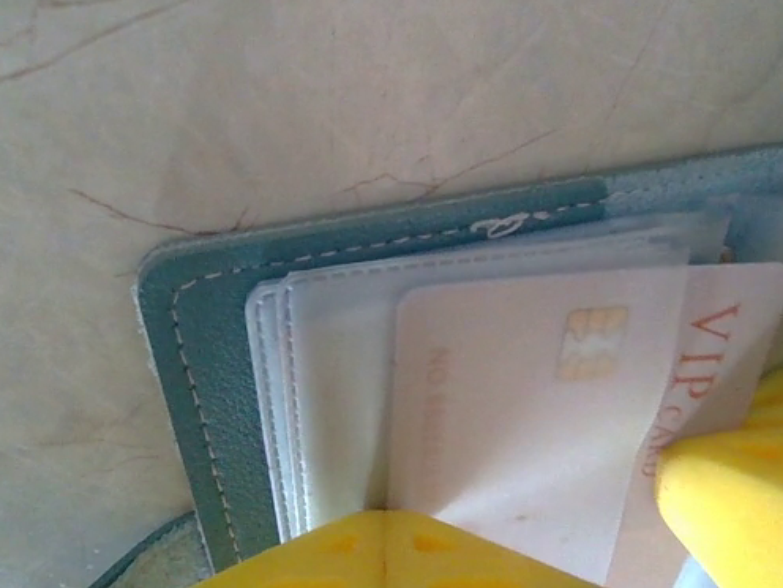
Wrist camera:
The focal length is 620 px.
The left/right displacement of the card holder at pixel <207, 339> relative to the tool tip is 21 mm left.
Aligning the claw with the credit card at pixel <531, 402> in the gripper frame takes 21 mm right and 21 mm up.
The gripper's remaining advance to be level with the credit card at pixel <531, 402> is 7 mm.
